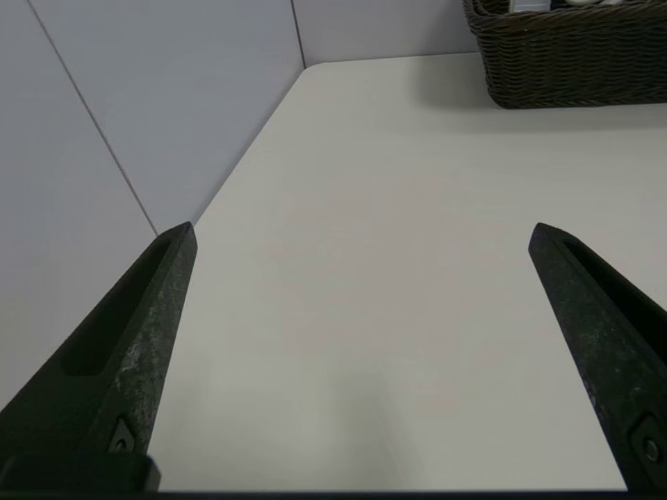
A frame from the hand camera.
Query: Who's closer to the camera, the spot at pixel [114, 37] or the spot at pixel [83, 439]?
Options: the spot at pixel [114, 37] | the spot at pixel [83, 439]
Result: the spot at pixel [83, 439]
Query: Who's closer to the camera, the spot at pixel [160, 64] or the spot at pixel [585, 282]?
Options: the spot at pixel [160, 64] | the spot at pixel [585, 282]
Result: the spot at pixel [585, 282]
Query: Who's closer to the camera, the spot at pixel [564, 381] or the spot at pixel [402, 142]?
Options: the spot at pixel [564, 381] | the spot at pixel [402, 142]
Result: the spot at pixel [564, 381]
Query: Depth to the spot at pixel [267, 205], please.
Options: 24.6 inches | 15.8 inches
Result: 15.8 inches
Query: Kindly provide the distance between the spot at pixel [267, 205] and the spot at pixel [402, 142].
Options: 12.2 inches | 5.8 inches
Result: 5.8 inches
